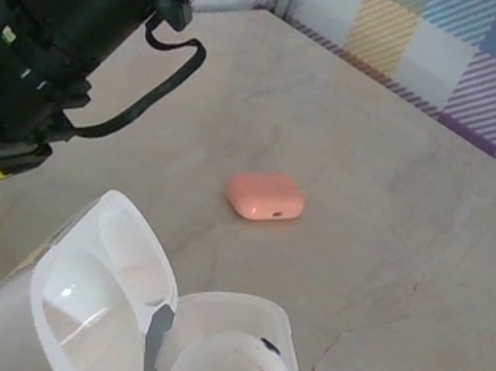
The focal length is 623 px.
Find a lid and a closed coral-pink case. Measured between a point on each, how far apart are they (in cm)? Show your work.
Lid: at (81, 325), depth ~ 6.8 cm
Closed coral-pink case: at (262, 196), depth ~ 47.4 cm
Offset in the image plane ~ 7.1 cm
Depth offset = 47.4 - 6.8 = 40.6 cm
Distance = sqrt(offset in the image plane**2 + depth offset**2) = sqrt(7.1**2 + 40.6**2) = 41.2 cm
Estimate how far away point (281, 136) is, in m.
0.60
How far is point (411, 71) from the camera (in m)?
0.83
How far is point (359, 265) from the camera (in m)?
0.47
